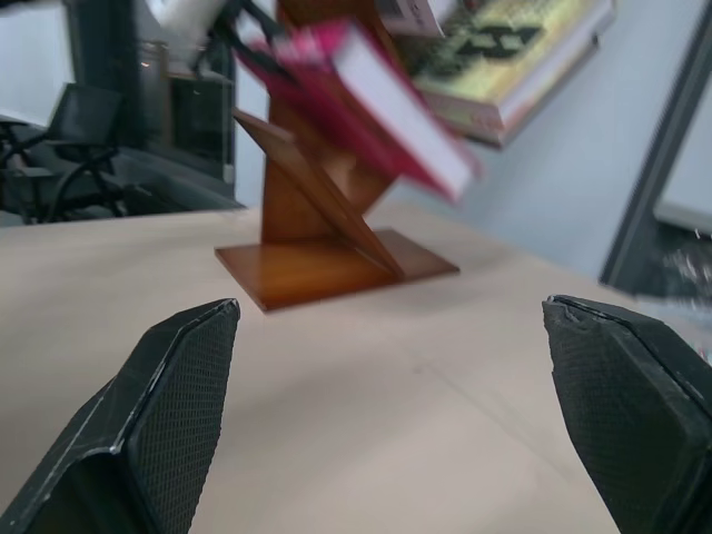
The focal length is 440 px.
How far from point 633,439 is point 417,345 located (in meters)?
0.365

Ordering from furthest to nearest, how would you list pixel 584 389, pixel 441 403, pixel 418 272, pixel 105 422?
1. pixel 418 272
2. pixel 441 403
3. pixel 584 389
4. pixel 105 422

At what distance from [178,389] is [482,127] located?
40.9 cm

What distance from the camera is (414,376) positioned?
0.386 metres

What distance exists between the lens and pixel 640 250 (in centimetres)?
79.2

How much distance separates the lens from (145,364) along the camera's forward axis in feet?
0.227

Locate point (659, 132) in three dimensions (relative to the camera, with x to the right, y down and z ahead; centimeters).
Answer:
(52.5, -22.5, 73.5)

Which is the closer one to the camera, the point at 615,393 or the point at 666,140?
the point at 615,393

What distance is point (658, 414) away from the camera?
63 millimetres

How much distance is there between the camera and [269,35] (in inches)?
15.24

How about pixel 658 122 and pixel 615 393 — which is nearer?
pixel 615 393

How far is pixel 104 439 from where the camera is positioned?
5.7cm

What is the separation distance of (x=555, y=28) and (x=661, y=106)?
0.500m

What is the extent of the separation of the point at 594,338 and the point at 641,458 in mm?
21

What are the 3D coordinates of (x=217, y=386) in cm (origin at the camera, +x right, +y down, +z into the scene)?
(-2.6, 2.4, 8.7)

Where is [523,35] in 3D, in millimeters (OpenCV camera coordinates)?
(160, -211, 399)

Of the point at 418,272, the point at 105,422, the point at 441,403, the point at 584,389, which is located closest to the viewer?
the point at 105,422

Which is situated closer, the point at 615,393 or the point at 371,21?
the point at 615,393

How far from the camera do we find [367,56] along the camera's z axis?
0.317 metres

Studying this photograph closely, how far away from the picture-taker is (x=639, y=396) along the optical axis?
0.067m

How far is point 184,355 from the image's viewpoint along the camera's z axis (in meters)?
0.073

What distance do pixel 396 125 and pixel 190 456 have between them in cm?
31.3

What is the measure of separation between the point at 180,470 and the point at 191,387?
1.3 cm
